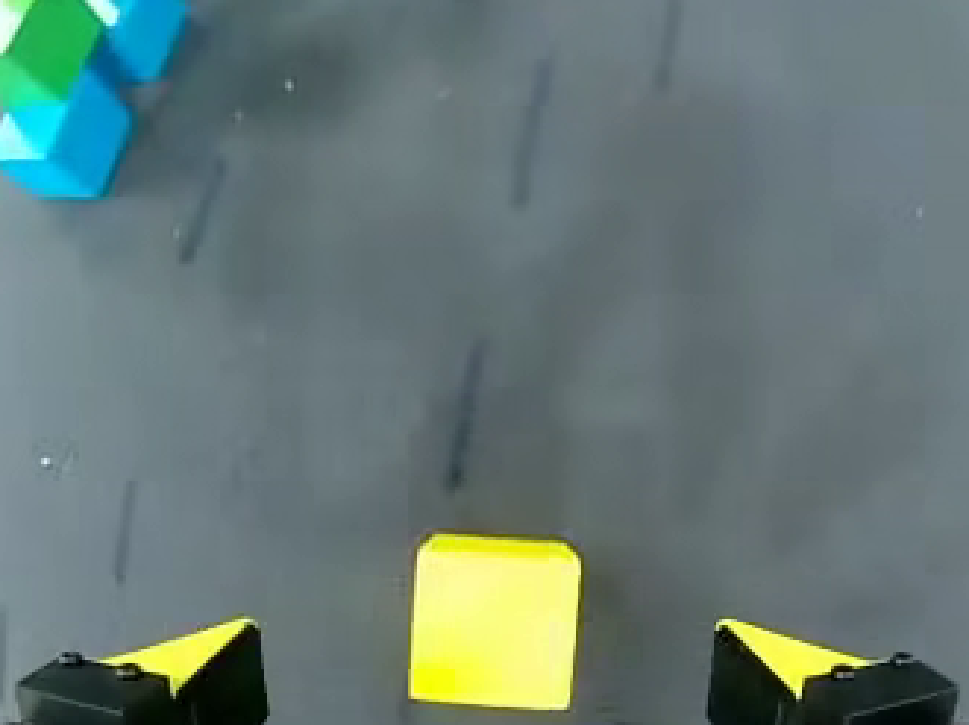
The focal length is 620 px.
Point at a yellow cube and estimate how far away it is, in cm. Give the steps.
Pixel: (494, 597)
Edges: (415, 617), (576, 628)
Size in pixels = √((576 - 415)² + (628 - 617)²) = 161 px
True size ≈ 2.9 cm
Depth = focal length · true size / size in pixels = 620 · 2.9 / 161 = 11.2 cm
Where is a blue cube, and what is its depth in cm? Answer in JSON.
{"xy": [63, 148], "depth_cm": 12.5}
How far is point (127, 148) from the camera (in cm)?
15.1
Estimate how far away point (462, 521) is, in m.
0.138
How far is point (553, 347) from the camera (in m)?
0.142
